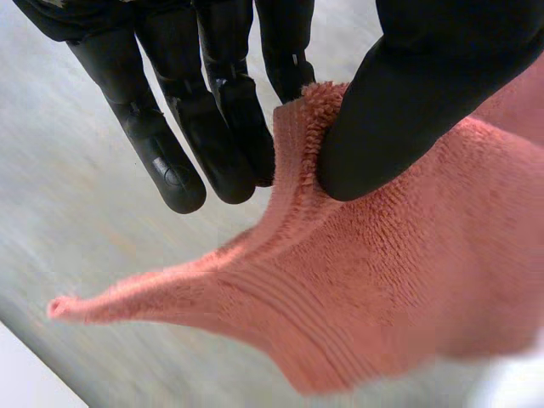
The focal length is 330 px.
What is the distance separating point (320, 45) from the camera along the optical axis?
0.618m

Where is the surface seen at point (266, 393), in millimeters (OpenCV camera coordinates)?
(-10, 290, 515)

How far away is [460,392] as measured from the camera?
1.635 ft

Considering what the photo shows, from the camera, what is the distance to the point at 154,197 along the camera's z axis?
58.3 centimetres

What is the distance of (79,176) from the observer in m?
0.597

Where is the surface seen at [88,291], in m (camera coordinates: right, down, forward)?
(-0.310, 0.144, 0.559)

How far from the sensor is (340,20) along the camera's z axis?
62.5cm

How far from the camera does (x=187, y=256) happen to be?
562 millimetres

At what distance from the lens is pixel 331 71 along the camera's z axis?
0.607m

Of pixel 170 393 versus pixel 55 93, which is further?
pixel 55 93

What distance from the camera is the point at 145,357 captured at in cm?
53.6

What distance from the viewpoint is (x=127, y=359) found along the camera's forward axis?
537 mm

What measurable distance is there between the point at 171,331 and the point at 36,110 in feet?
1.582

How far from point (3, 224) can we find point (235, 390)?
0.496m

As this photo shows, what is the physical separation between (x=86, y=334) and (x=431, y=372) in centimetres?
55.4

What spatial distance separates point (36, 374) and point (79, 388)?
0.069 metres

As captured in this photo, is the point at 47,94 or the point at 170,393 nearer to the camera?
the point at 170,393

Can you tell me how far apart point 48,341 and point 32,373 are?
4.8 cm

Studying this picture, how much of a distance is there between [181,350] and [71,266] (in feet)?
0.784

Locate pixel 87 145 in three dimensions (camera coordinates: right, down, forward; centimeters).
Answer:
(-34.0, -11.2, 60.6)
